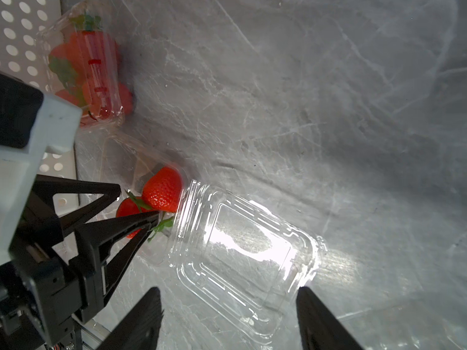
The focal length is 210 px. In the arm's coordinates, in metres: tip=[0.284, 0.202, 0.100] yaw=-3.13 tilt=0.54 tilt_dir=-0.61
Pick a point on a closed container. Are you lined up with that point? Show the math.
Closed container: at (89, 70)
Going straight down, the gripper lands at: (277, 230)
Gap right in the picture ~ -0.167 m
Gap up in the picture ~ 0.127 m
Picture right, in the arm's axes = (cos(yaw), sin(yaw)) = (cos(-3.13), sin(-3.13)) = (-1.000, -0.012)
Picture up, in the arm's axes = (-sin(yaw), cos(yaw)) = (0.012, -1.000)
Move = gap right * picture right + gap up * picture up = -0.167 * (-1.000, -0.012) + 0.127 * (0.012, -1.000) = (0.169, -0.125) m
Target = tip + move = (0.284, 0.202) + (0.169, -0.125) = (0.453, 0.077) m
Length of the move = sqrt(0.169**2 + (-0.125)**2) = 0.210 m
Lined up (within 0.02 m)? 0.210 >= 0.02, so no
